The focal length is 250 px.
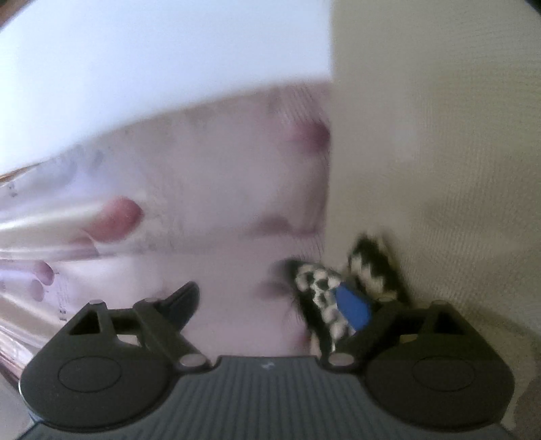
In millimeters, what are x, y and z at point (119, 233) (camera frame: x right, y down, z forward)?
(-266, 4, 378)

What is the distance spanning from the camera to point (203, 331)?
1.796 feet

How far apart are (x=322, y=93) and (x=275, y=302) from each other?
41.0cm

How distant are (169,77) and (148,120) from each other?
81mm

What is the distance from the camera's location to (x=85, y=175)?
377mm

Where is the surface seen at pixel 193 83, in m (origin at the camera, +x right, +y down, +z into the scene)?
(-0.131, -0.238, 0.344)

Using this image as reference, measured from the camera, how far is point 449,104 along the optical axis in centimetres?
9.6

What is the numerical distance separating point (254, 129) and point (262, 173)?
70 mm

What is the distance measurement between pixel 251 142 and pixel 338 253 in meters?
0.21

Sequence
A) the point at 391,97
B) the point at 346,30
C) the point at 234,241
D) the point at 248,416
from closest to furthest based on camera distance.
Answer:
the point at 248,416 → the point at 391,97 → the point at 346,30 → the point at 234,241

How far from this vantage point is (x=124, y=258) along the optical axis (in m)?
0.47

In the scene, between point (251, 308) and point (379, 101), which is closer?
point (379, 101)

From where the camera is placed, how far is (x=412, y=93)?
0.13m

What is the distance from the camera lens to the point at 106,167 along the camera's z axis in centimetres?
37.3

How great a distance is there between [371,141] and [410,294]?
14.2cm

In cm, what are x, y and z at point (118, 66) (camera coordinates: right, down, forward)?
(-28.2, -29.6, 31.8)

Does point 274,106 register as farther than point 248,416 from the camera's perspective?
Yes

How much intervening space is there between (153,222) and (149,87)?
23.4cm

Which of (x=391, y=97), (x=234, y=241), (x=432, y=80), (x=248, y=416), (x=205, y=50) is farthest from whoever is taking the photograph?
(x=234, y=241)

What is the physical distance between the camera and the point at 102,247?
384 millimetres

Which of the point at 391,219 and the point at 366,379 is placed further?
the point at 391,219

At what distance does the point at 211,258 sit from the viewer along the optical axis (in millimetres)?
474

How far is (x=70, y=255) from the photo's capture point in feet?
1.32
